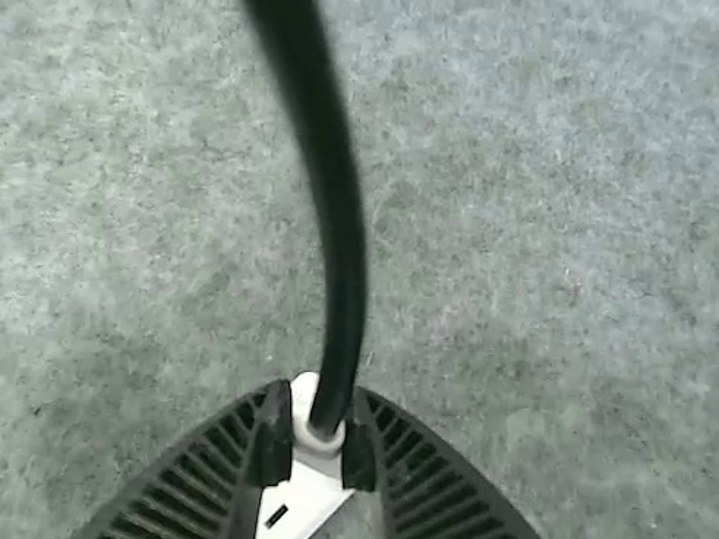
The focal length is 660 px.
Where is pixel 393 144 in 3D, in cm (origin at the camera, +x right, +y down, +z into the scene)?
(1.0, -3.8, 20.0)

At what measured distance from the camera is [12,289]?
0.202 m

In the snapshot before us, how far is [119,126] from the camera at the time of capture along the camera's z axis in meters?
0.212

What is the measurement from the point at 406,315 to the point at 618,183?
0.071 metres

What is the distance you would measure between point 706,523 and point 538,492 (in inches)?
1.64

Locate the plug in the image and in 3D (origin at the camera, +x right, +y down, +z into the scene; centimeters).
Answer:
(292, 510), at (-1.6, 5.8, 15.7)

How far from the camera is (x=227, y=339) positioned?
19.1 centimetres

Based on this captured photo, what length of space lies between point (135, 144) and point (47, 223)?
0.119ft

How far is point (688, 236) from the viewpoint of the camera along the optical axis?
0.602 ft

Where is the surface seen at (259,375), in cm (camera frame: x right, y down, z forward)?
(-2.8, 3.0, 18.7)

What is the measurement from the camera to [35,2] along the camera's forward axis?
8.95 inches

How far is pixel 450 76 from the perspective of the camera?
0.204 meters

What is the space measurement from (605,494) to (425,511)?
95mm

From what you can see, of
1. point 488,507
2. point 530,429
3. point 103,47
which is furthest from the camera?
point 103,47

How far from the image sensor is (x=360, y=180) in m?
0.198

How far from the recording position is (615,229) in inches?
7.33

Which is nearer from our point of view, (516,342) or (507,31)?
(516,342)

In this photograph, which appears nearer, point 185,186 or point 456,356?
point 456,356
